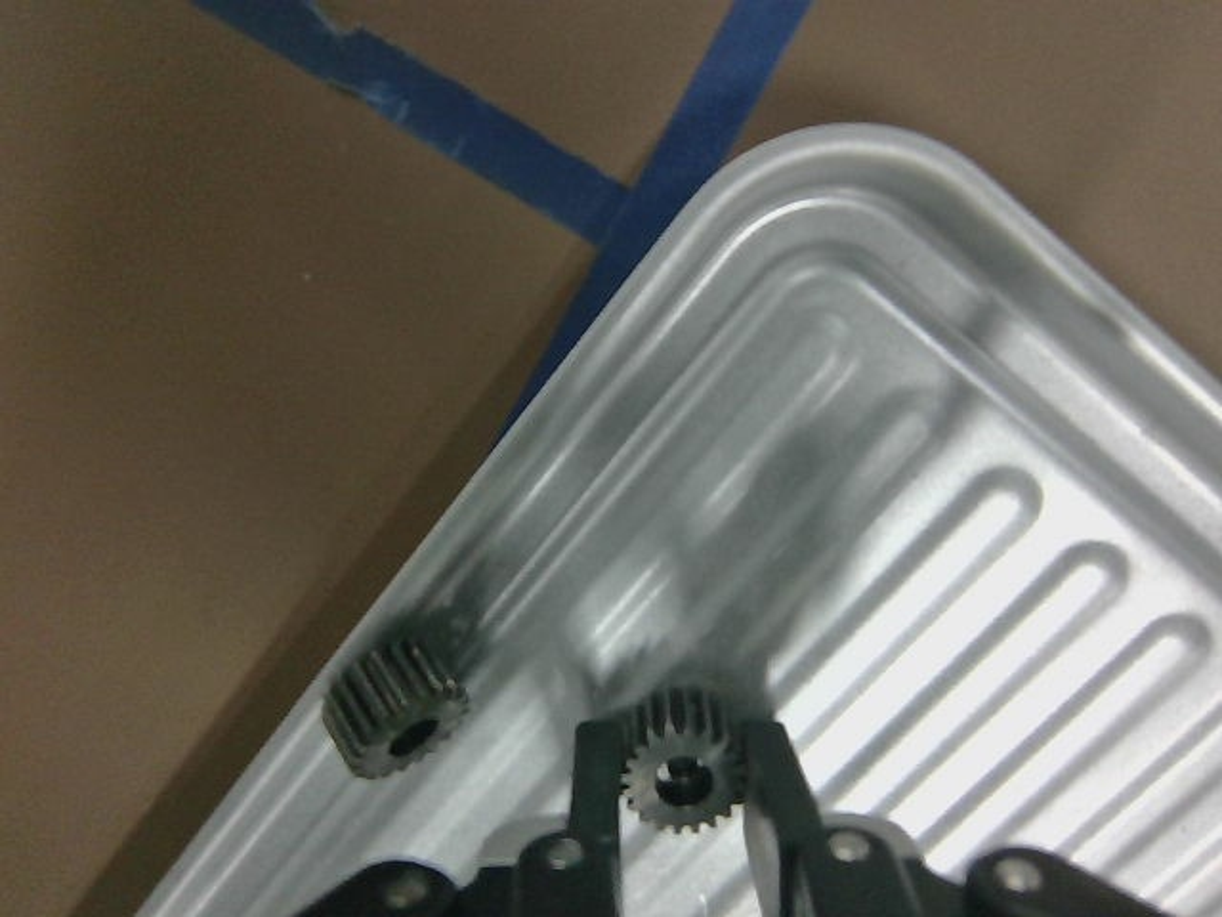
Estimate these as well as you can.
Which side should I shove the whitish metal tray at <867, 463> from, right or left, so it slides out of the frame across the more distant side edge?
right
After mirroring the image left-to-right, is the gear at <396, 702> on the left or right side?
right
